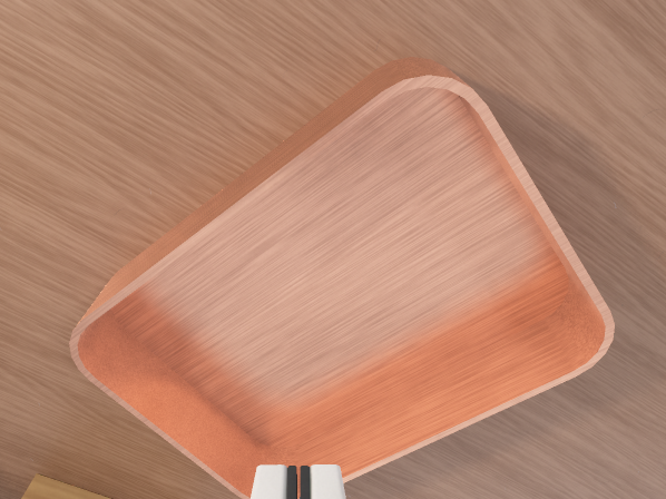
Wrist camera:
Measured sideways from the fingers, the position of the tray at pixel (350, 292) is 24 mm to the right.
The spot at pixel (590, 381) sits 283 mm from the camera.
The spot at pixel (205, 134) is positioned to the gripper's left.
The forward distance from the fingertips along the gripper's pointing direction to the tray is 128 mm.
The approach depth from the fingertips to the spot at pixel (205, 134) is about 140 mm.
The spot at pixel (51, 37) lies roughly 193 mm from the fingertips.
